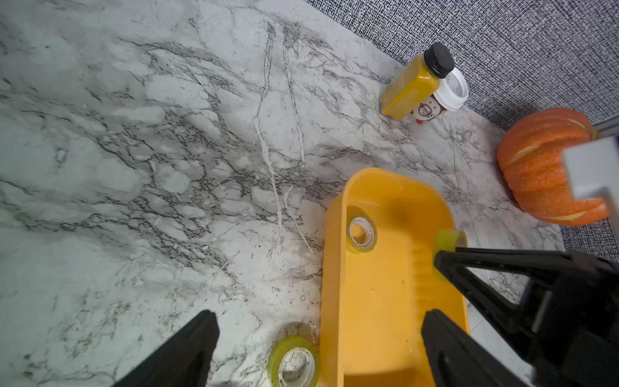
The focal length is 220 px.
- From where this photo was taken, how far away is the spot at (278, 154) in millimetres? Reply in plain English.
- 259 millimetres or so.
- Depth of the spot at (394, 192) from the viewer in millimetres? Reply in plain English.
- I'd say 268 millimetres.
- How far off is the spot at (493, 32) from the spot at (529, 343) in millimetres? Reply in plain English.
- They're about 482 millimetres apart.
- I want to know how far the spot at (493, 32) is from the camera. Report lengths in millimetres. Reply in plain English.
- Estimated at 387 millimetres.
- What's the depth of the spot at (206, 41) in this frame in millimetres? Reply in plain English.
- It's roughly 256 millimetres from the lens.
